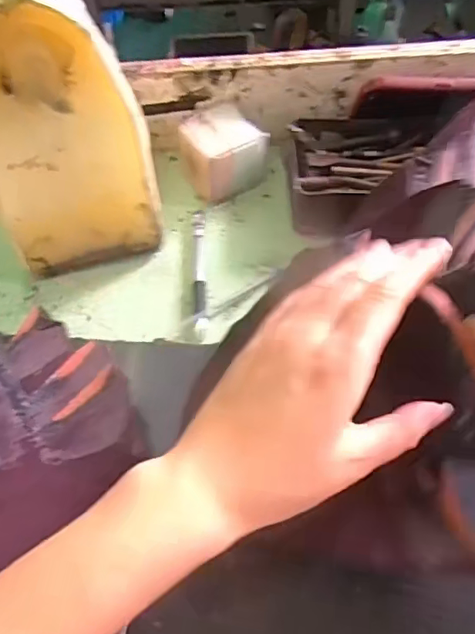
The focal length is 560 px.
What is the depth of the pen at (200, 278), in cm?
43.3
